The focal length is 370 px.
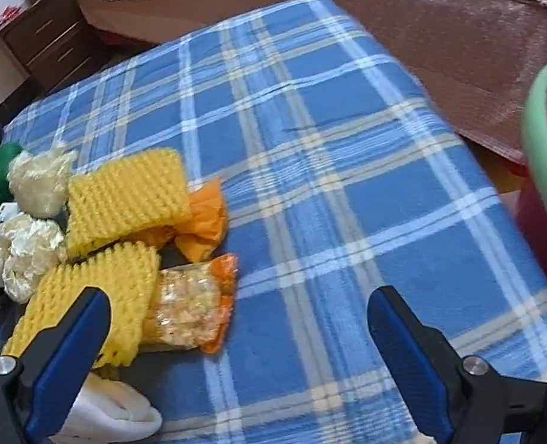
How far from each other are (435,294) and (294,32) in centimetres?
27.2

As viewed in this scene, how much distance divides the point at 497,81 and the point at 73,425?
748mm

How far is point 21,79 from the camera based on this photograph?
1561 mm

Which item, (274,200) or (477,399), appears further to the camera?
(274,200)

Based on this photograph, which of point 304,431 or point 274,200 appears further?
point 274,200

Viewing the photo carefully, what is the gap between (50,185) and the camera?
0.22 metres

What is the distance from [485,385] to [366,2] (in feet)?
2.41

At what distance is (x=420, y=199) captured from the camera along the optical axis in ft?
0.63

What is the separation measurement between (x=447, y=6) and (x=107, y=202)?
63.8 centimetres

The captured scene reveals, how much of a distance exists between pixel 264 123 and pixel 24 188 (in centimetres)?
18.2

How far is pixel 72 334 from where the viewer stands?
0.272 ft

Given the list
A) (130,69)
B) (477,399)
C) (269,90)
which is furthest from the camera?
(130,69)

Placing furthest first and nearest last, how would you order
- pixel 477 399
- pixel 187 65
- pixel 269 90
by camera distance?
1. pixel 187 65
2. pixel 269 90
3. pixel 477 399

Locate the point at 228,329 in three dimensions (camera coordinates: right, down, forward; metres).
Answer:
(-0.022, 0.055, 0.181)

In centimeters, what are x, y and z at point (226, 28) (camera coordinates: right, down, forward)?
(-4.8, -21.0, 35.6)

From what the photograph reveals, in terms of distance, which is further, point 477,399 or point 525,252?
point 525,252

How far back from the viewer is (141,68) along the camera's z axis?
14.03 inches

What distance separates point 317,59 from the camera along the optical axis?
0.934ft

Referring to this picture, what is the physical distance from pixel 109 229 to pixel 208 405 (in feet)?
0.35

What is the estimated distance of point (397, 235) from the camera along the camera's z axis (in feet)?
0.61

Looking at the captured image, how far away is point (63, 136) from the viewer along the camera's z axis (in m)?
0.33

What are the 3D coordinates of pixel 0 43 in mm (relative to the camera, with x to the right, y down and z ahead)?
(-1279, -833, 1218)

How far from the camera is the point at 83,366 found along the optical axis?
3.39 inches
